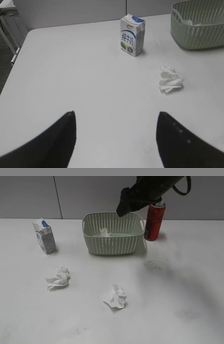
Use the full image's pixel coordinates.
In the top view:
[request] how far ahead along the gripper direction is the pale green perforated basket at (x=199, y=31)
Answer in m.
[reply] 0.373
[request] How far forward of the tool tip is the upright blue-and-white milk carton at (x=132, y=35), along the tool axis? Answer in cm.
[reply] 37.7
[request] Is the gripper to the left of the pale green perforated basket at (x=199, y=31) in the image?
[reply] yep
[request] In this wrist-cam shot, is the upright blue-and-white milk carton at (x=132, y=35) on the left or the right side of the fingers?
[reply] right
